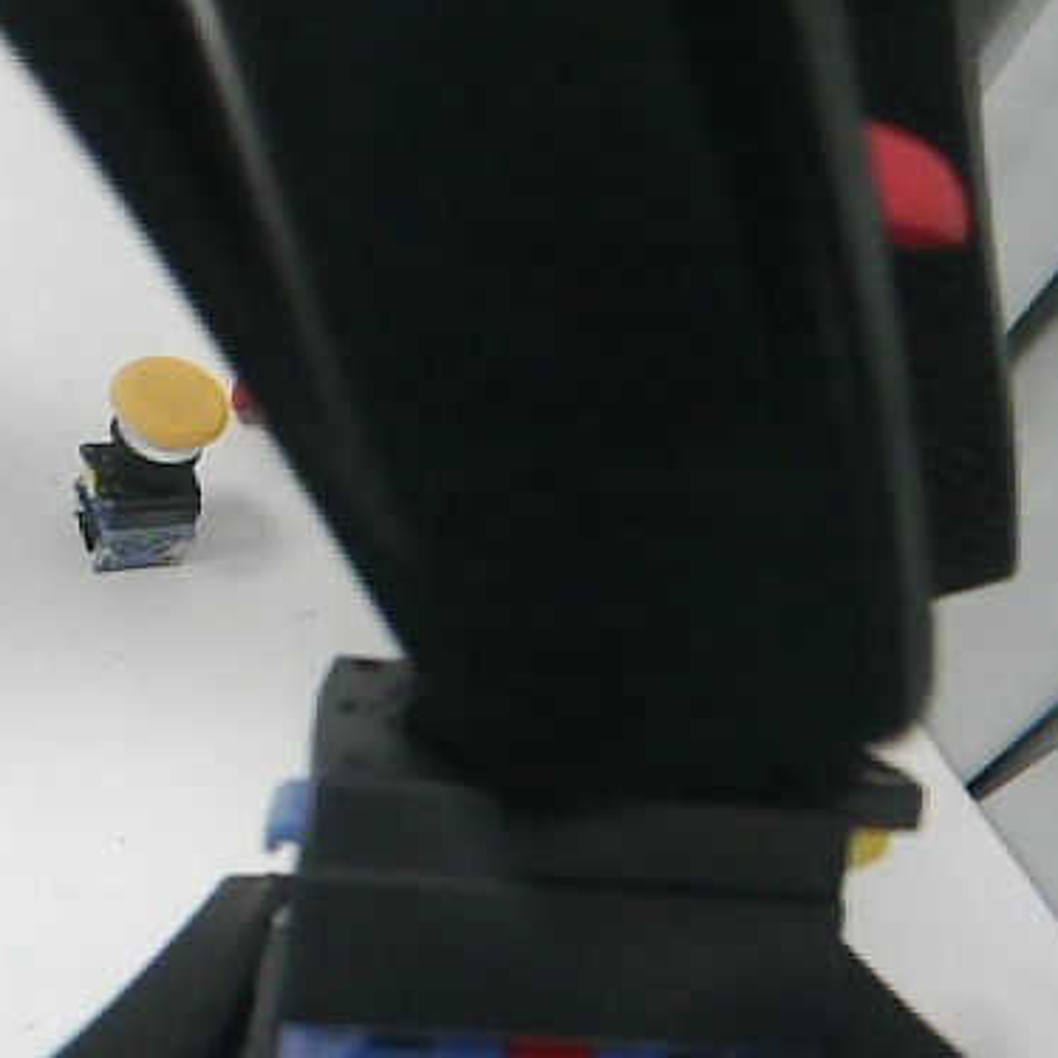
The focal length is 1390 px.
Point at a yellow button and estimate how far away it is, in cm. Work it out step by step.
Position in the image: (165, 397)
Edge pixels: (111, 404), (227, 404)
Size in the image = 227 − 111 = 116 px
Actual size ≈ 3.7 cm
Depth = focal length × actual size / size in the image = 1390 × 3.7 / 116 = 44.3 cm
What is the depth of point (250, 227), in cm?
6.4
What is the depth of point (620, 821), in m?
0.084
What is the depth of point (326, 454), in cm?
7.1
